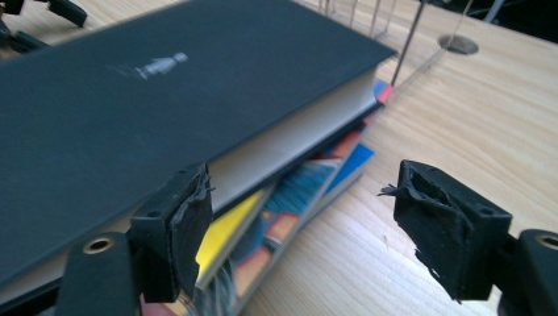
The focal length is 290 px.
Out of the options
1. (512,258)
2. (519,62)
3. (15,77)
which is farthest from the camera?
(519,62)

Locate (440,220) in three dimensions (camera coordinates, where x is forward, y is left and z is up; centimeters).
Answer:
(7.5, -4.2, -1.6)

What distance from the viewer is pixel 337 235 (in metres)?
0.203

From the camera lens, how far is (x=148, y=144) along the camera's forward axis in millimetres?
139

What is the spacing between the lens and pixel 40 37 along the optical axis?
0.368 metres

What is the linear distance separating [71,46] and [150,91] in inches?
3.07

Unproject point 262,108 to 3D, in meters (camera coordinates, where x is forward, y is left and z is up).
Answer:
(0.152, 0.008, 0.026)

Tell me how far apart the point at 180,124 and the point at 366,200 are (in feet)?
0.485

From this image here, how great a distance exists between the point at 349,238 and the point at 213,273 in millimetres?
105

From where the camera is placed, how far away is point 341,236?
20.2 cm

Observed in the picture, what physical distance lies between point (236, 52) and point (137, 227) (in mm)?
147

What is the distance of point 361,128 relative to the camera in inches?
7.63

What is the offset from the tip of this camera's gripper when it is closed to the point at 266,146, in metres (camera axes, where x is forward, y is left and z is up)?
(0.041, 0.015, 0.012)

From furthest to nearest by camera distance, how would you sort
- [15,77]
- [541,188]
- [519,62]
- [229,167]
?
[519,62] > [541,188] > [15,77] > [229,167]

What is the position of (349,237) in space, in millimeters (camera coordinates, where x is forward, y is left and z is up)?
(202, -50, -56)

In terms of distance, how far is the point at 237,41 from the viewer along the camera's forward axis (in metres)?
0.192

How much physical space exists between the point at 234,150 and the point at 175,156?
28mm

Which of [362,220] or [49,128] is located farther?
[362,220]

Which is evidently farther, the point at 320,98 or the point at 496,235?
the point at 320,98

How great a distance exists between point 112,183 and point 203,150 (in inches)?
1.63

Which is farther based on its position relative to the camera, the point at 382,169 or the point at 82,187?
the point at 382,169

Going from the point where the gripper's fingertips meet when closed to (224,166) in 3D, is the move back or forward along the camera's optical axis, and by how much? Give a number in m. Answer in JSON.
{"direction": "forward", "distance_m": 0.029}

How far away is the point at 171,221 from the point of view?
0.066m

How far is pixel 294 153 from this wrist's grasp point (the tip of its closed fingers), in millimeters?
56

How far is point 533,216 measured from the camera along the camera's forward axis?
0.212m

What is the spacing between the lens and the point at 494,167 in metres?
0.239

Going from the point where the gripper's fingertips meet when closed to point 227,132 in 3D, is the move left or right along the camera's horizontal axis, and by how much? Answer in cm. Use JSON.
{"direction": "left", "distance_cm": 3.4}
